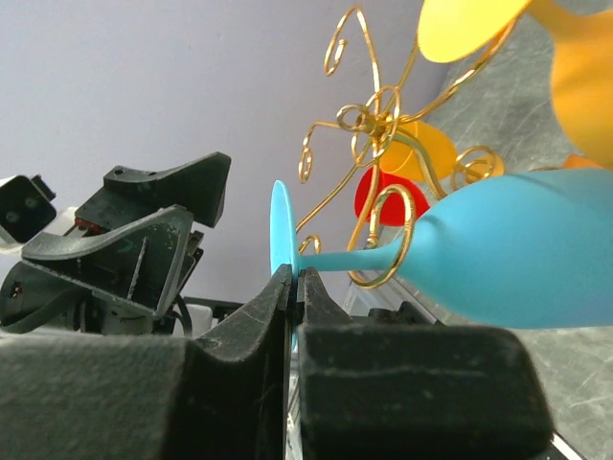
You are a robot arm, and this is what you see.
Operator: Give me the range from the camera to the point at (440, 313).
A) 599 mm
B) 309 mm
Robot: A) 599 mm
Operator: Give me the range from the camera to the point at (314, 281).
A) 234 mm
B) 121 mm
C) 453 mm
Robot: B) 121 mm
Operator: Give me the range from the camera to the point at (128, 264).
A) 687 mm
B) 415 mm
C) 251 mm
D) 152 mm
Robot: C) 251 mm
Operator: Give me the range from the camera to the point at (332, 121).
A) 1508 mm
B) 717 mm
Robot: B) 717 mm
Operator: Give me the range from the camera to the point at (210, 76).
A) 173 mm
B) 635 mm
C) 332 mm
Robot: B) 635 mm
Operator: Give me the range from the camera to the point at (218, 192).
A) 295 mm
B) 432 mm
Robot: A) 295 mm
